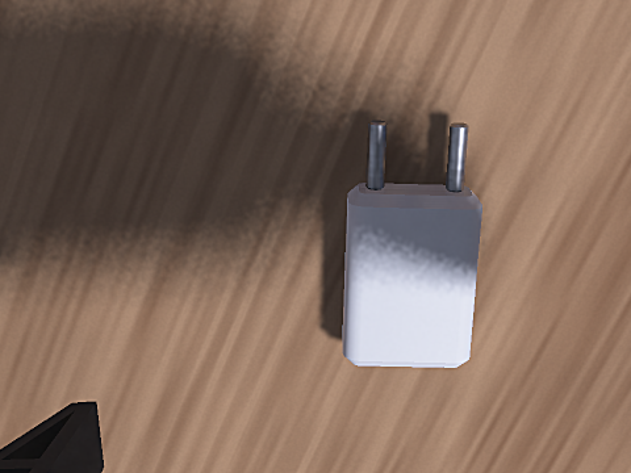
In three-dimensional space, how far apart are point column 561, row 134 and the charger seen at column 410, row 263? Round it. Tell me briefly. Estimated: 0.05 meters.
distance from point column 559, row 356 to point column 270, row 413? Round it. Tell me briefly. Roughly 0.08 meters.
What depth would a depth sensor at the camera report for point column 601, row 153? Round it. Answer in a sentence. It's roughly 0.21 meters from the lens.
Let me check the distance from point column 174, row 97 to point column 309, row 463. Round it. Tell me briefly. Roughly 0.10 meters in a straight line.
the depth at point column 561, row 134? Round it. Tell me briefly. About 0.21 meters.
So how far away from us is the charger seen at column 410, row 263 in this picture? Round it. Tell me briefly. 0.20 meters from the camera.
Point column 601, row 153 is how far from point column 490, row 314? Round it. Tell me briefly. Straight line: 0.05 meters.
